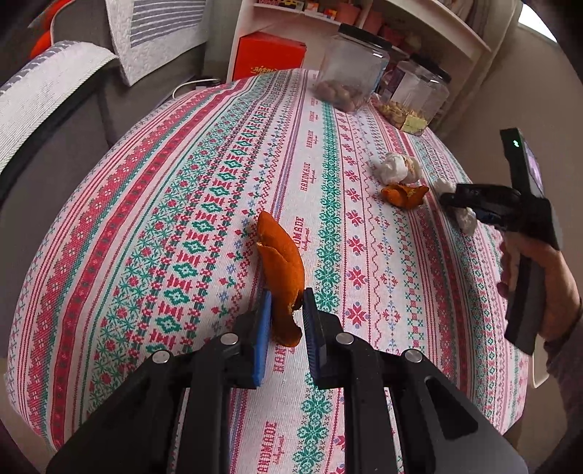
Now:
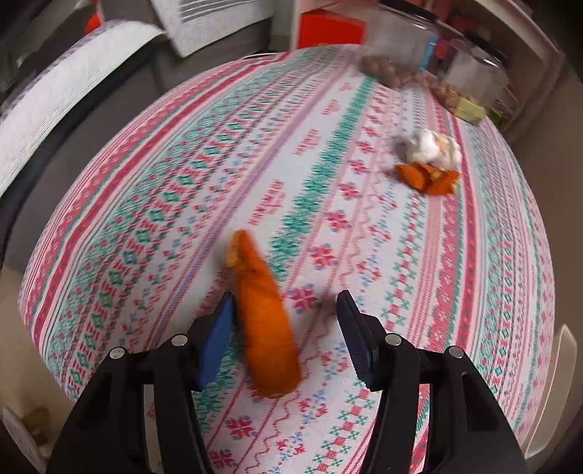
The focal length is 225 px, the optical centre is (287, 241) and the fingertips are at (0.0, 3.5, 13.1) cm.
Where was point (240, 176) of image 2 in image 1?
[266, 203]
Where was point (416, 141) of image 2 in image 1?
[391, 166]
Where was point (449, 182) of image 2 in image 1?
[421, 196]
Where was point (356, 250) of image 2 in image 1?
[375, 266]
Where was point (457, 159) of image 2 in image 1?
[421, 175]
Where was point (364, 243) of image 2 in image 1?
[378, 259]
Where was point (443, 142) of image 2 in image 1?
[410, 163]
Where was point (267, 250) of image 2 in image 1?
[315, 283]
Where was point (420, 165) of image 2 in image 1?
[398, 186]
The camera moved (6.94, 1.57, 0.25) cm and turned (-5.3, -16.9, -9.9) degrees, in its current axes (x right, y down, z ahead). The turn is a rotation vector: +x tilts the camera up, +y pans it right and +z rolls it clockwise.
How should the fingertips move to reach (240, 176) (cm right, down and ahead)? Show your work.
In image 1: (266, 203)
Lens distortion: small
Without the rotation = (266, 203) rotated by (5.3, 16.9, 9.9) degrees = (342, 183)
Parallax in x = 342 − 240 = 102 px
Pixels from centre = 342 − 287 = 55 px
Depth = (focal length × move right − pixels from centre × move ahead) / parallax = (225 × 6.94 − 55 × 0.25) / 102 = (1561.5 − 13.75) / 102 = 1547.75 / 102 = 15.2 cm
Right of the camera ≈ -3.3 cm
Down from the camera ≈ -4.6 cm
Offset = (right, down, depth) − fingertips = (-3.3, -4.6, 15.2) − (0.0, 3.5, 13.1) = (-3.3, -8.1, 2.1) cm
If I closed now, would that point be between the fingertips? no
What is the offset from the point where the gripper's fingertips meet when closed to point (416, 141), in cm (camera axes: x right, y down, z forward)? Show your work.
In image 1: (391, 166)
Lens distortion: large, but it has little effect on this depth
Without the rotation = (391, 166) rotated by (5.3, 16.9, 9.9) degrees = (512, 153)
Parallax in x = 512 − 416 = 96 px
Pixels from centre = 512 − 287 = 225 px
Depth = (focal length × move right − pixels from centre × move ahead) / parallax = (225 × 6.94 − 225 × 0.25) / 96 = (1561.5 − 56.25) / 96 = 1505.25 / 96 = 15.7 cm
Right of the camera ≈ 11.2 cm
Down from the camera ≈ -8.7 cm
Offset = (right, down, depth) − fingertips = (11.2, -8.7, 15.7) − (0.0, 3.5, 13.1) = (11.2, -12.2, 2.6) cm
If I closed now, would that point be between the fingertips? no
